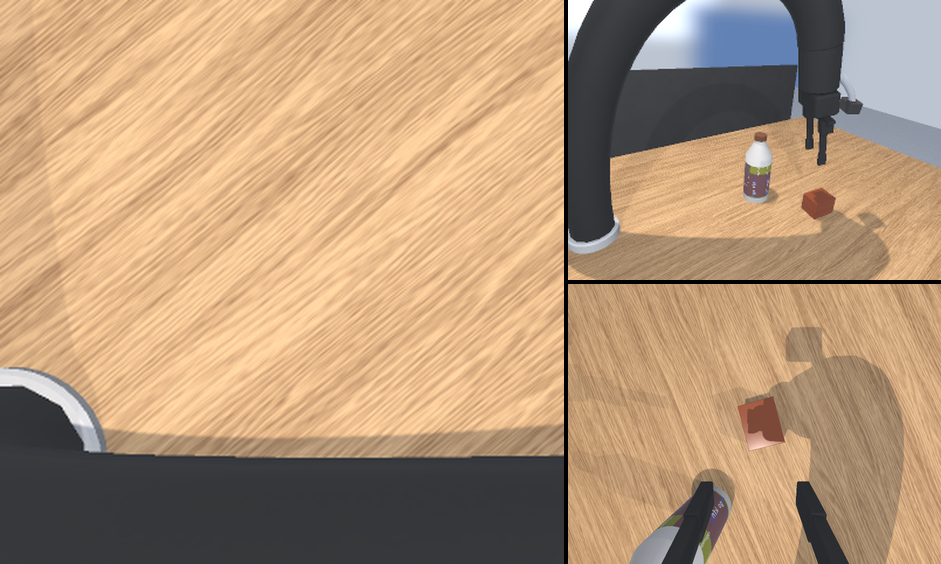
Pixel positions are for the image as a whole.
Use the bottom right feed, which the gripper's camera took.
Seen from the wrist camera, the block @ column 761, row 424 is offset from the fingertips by 9 mm to the right.
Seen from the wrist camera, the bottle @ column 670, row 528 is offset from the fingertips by 85 mm to the left.
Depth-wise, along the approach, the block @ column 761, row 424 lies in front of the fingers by 121 mm.
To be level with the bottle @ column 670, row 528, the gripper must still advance 49 mm.
